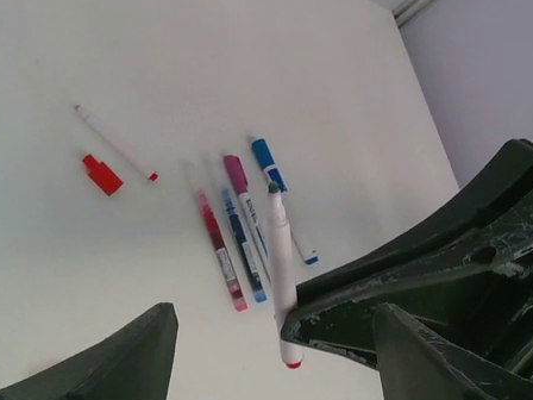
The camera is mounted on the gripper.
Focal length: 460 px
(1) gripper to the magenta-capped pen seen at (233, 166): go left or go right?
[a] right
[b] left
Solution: [b] left
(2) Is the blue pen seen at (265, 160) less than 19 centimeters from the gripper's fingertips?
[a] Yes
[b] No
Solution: [b] No
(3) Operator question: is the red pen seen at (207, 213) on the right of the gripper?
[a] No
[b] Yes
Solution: [a] No
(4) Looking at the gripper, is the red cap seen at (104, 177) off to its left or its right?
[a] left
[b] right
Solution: [a] left
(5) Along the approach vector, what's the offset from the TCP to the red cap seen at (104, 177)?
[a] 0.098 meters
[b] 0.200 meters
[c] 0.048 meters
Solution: [b] 0.200 meters
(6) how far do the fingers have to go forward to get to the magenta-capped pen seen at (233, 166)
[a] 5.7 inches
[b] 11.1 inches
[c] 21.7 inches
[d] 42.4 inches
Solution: [b] 11.1 inches
